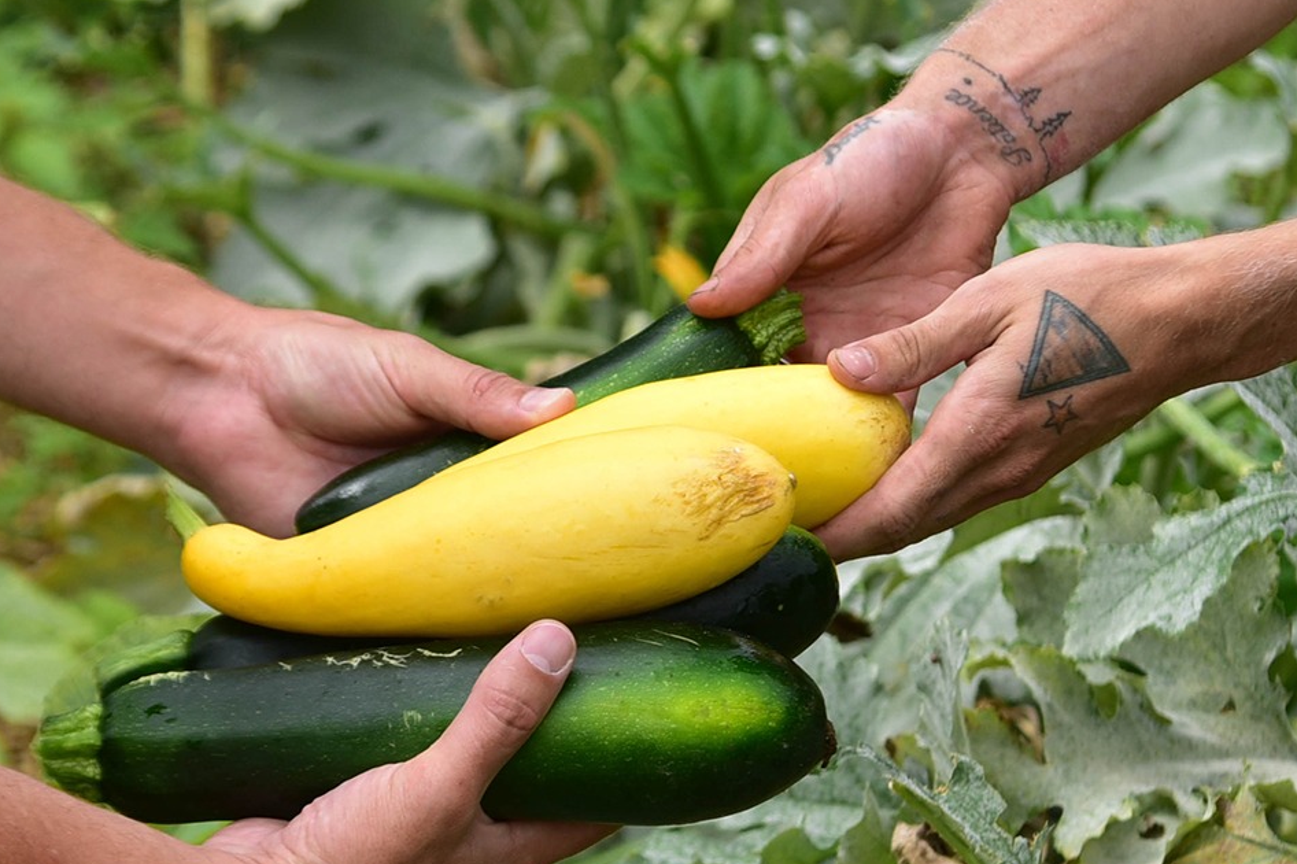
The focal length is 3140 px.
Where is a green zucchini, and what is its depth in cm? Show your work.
Pixel: (399, 705)
Opposite edges: (40, 745), (826, 717)
Size in pixels = √((826 - 40)² + (745 - 717)²) = 786 px
Real size ≈ 26.2 cm
Distance from the camera = focal length · real size / size in pixels = 3140 · 26.2 / 786 = 104.7 cm
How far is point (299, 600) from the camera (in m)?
1.077
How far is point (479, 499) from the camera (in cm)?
104.5
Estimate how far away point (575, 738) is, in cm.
102.5
